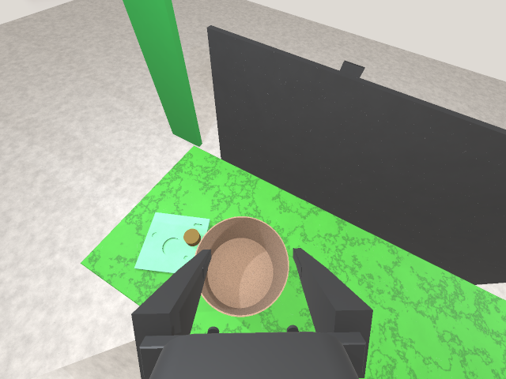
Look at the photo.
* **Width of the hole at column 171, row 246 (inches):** 2.1 inches
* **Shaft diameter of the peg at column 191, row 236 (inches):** 1.7 inches
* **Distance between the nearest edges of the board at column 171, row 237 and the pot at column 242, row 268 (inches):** 0.8 inches
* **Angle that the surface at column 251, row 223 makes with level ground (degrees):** 87°
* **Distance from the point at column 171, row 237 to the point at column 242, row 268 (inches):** 8.9 inches
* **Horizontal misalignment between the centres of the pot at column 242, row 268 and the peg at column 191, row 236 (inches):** 6.5 inches
